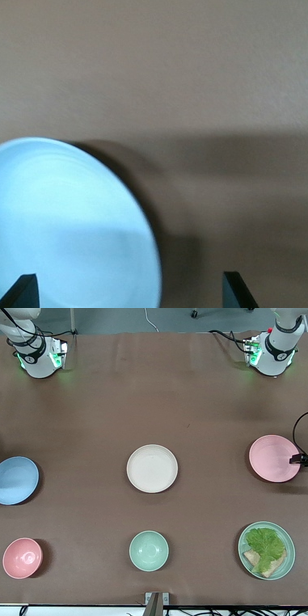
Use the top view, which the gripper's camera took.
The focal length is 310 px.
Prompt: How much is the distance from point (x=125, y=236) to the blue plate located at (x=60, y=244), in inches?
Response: Around 2.7 inches, point to point.

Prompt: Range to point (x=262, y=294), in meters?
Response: Roughly 0.215 meters.

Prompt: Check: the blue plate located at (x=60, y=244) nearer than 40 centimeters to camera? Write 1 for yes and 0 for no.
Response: 1

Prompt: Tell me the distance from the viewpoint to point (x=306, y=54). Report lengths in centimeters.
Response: It's about 19.3 centimeters away.

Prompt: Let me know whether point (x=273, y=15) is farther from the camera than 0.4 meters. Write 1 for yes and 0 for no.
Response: 0

